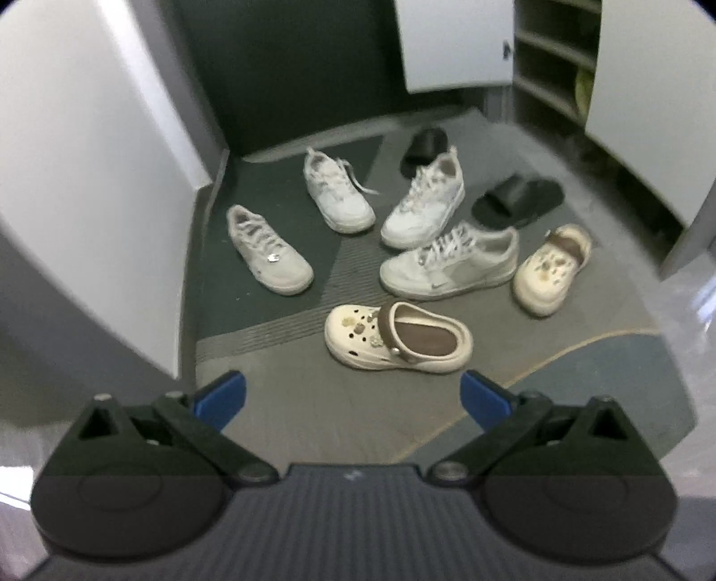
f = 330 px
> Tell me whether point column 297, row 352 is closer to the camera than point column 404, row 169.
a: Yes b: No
a
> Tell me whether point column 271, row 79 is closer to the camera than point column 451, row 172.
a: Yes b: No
b
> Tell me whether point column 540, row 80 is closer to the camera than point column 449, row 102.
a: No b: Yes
b
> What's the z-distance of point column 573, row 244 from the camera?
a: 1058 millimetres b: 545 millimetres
b
